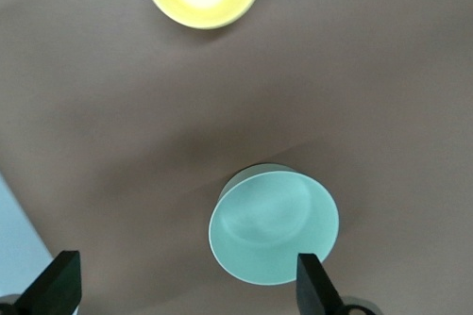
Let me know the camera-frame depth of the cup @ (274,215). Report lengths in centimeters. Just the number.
39.1
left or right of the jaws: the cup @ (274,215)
right
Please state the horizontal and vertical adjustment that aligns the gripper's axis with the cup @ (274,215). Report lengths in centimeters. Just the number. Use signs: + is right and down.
7.5, 5.9
